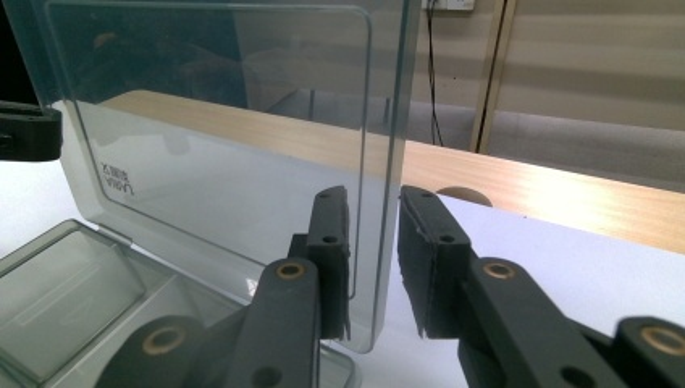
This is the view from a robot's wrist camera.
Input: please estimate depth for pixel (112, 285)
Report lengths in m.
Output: 0.188 m.
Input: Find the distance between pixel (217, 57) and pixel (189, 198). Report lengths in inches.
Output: 3.2 in.
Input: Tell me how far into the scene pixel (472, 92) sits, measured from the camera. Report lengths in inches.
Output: 51.6 in.
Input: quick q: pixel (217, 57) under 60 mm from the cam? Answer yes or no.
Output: No.
